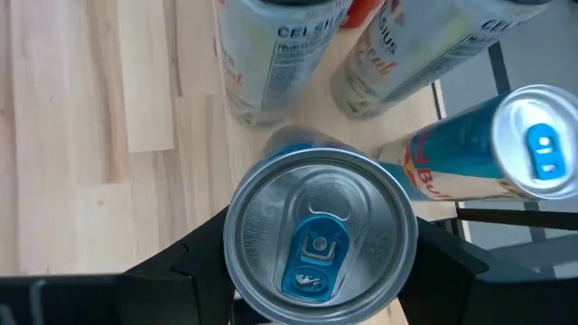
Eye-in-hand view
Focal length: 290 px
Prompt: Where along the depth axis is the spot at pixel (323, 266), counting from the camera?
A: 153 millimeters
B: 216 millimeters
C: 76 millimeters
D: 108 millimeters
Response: C

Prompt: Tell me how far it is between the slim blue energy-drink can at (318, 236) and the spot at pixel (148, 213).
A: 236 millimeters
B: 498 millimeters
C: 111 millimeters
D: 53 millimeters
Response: A

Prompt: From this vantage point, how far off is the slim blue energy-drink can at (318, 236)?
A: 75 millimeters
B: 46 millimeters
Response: A

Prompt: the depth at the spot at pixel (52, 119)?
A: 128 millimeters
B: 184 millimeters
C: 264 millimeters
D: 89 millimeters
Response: C

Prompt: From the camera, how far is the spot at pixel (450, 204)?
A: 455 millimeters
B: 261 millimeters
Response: B

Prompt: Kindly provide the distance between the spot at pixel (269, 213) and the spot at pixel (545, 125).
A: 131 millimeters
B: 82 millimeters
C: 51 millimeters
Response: A

